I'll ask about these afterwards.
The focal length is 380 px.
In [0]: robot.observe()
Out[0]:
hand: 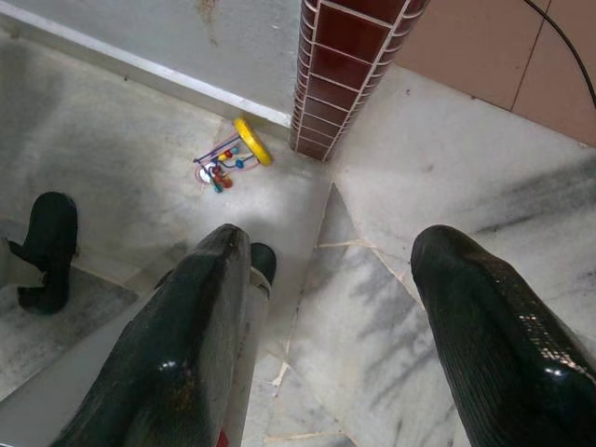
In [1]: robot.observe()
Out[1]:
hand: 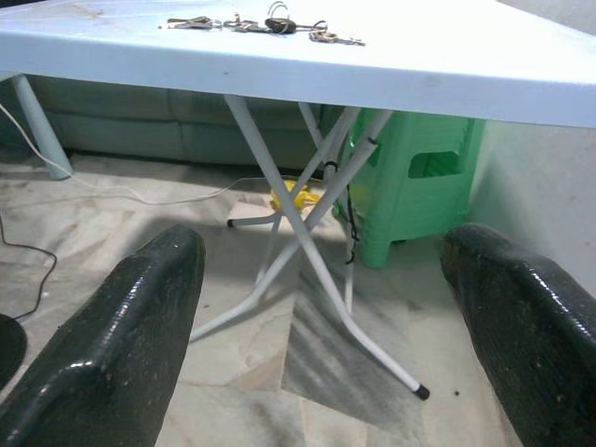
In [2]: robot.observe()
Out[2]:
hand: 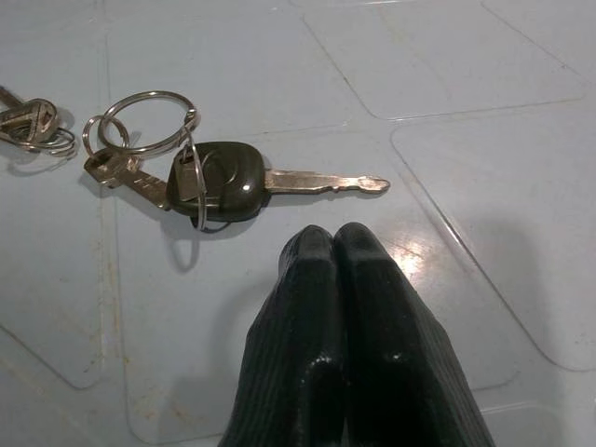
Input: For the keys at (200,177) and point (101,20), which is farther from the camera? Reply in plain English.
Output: Of the keys at (200,177) and point (101,20), the more distant from the viewpoint is point (101,20).
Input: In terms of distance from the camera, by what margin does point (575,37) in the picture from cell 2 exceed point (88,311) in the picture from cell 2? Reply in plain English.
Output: Relative to the camera, point (575,37) in the picture from cell 2 is deeper than point (88,311) in the picture from cell 2 by 9.3 centimetres.
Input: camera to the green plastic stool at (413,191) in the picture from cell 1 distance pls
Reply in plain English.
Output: In camera coordinates, the green plastic stool at (413,191) in the picture from cell 1 has a depth of 106.3 centimetres.
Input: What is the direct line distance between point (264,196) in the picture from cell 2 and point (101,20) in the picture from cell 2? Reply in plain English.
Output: Measured in 3D, the distance from point (264,196) in the picture from cell 2 to point (101,20) in the picture from cell 2 is 16.2 centimetres.
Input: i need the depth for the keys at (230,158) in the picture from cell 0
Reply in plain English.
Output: The camera sees the keys at (230,158) in the picture from cell 0 at a depth of 65.3 centimetres.
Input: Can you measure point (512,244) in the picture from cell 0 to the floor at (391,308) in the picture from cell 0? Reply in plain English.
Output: A string stretched from point (512,244) in the picture from cell 0 to the floor at (391,308) in the picture from cell 0 would measure 24.4 centimetres.
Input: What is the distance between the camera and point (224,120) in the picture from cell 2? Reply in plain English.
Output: Point (224,120) in the picture from cell 2 is at a depth of 15.9 centimetres.
